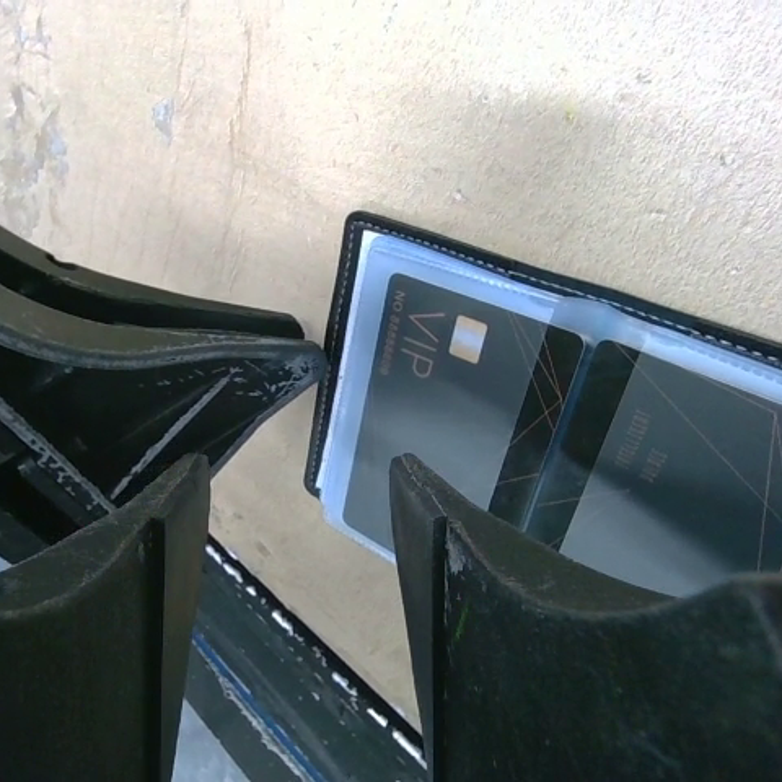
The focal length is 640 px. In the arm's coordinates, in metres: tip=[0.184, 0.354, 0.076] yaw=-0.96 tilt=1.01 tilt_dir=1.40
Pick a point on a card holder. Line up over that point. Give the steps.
Card holder: at (639, 432)
Where the gripper would land: (426, 426)
Error right in the picture ≈ 0.054 m
Error up in the picture ≈ 0.010 m
Picture right, in the arm's axes = (cos(yaw), sin(yaw)) = (cos(-0.96), sin(-0.96)) = (0.574, -0.819)
Picture up, in the arm's axes = (-sin(yaw), cos(yaw)) = (0.819, 0.574)
Move = error right * picture right + error up * picture up = 0.054 * (0.574, -0.819) + 0.010 * (0.819, 0.574) = (0.039, -0.038) m
Goal = tip + move = (0.184, 0.354) + (0.039, -0.038) = (0.223, 0.316) m
Distance to move = sqrt(0.039^2 + (-0.038)^2) = 0.054 m
Already lined up (within 0.02 m)? 0.054 >= 0.02, so no
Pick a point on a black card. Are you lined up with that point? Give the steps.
Black card: at (473, 375)
Where the gripper would land: (426, 426)
Error right in the picture ≈ 0.014 m
Error up in the picture ≈ 0.016 m
Picture right, in the arm's axes = (cos(yaw), sin(yaw)) = (cos(-0.96), sin(-0.96)) = (0.574, -0.819)
Picture up, in the arm's axes = (-sin(yaw), cos(yaw)) = (0.819, 0.574)
Move = error right * picture right + error up * picture up = 0.014 * (0.574, -0.819) + 0.016 * (0.819, 0.574) = (0.021, -0.002) m
Goal = tip + move = (0.184, 0.354) + (0.021, -0.002) = (0.205, 0.352) m
Distance to move = sqrt(0.021^2 + (-0.002)^2) = 0.021 m
Lined up (within 0.02 m)? 0.021 >= 0.02, so no
